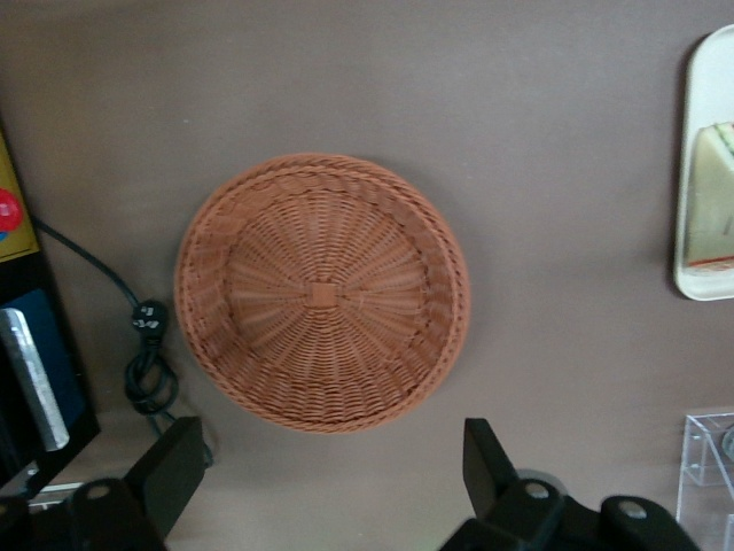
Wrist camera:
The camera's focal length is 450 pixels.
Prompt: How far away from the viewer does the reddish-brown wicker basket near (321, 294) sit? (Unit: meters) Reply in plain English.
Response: The reddish-brown wicker basket near (321, 294) lies at roughly 0.471 meters from the camera.

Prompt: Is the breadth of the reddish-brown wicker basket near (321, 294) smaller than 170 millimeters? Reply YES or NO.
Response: NO

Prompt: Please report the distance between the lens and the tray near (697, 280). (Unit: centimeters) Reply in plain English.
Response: The range from the camera to the tray near (697, 280) is 47.1 centimeters.

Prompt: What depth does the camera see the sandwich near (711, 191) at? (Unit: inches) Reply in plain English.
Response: The depth of the sandwich near (711, 191) is 16.7 inches.

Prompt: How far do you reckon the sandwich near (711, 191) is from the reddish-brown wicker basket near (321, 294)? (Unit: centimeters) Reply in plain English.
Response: Going straight from the sandwich near (711, 191) to the reddish-brown wicker basket near (321, 294) covers 39.5 centimeters.

